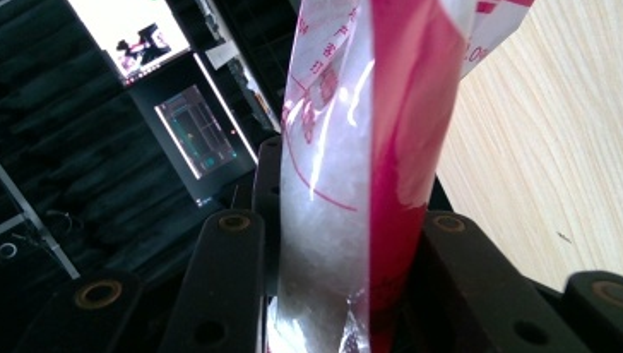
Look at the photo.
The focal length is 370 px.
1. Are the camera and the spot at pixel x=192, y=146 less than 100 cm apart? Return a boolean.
False
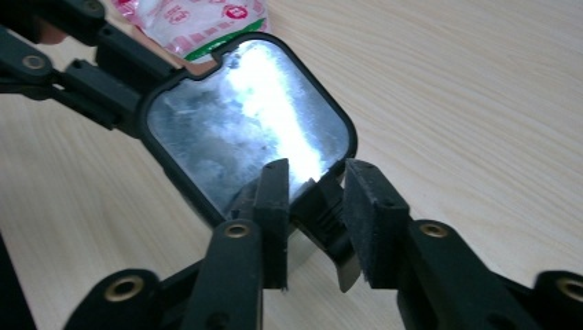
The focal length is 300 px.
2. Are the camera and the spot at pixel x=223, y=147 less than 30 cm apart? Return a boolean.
True
